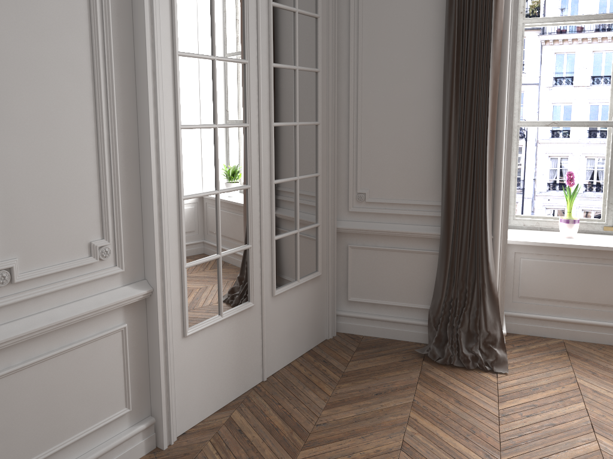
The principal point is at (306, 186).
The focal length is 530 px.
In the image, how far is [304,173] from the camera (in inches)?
131

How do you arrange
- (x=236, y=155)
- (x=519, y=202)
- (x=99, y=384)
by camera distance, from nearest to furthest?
(x=99, y=384), (x=236, y=155), (x=519, y=202)

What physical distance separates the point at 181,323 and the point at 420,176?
71.9 inches

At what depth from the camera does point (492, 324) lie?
10.9 ft

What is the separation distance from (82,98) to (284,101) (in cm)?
127

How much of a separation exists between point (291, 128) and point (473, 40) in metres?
1.23

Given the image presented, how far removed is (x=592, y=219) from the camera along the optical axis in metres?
3.95

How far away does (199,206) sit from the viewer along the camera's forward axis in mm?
2591

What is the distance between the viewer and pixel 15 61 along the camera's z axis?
1871mm

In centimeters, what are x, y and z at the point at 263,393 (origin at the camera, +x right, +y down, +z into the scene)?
(-24, 117, 298)

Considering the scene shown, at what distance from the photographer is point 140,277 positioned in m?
2.39

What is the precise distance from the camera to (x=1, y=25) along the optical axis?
182 cm

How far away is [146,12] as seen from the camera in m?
2.22

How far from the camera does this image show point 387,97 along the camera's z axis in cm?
352

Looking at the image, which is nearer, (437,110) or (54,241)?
(54,241)

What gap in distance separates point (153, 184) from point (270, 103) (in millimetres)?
936

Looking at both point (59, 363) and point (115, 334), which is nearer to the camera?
point (59, 363)

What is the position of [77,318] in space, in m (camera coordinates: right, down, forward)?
(-0.91, 0.52, 2.09)

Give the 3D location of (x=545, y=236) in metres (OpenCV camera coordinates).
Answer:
(1.70, 0.36, 3.77)

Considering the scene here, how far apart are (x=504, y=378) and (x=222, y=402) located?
5.41 feet

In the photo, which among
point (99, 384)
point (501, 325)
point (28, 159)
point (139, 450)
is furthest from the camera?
point (501, 325)

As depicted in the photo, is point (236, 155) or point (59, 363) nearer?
point (59, 363)

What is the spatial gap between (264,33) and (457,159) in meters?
1.43
